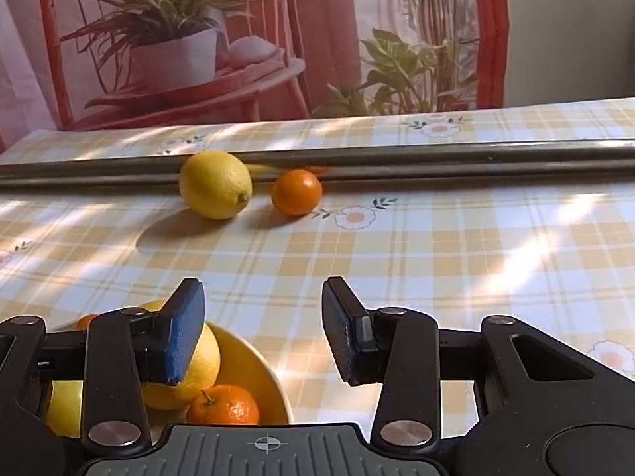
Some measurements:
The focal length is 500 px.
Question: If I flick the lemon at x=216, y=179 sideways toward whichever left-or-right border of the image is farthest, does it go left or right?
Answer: right

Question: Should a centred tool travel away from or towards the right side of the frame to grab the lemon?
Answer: away from

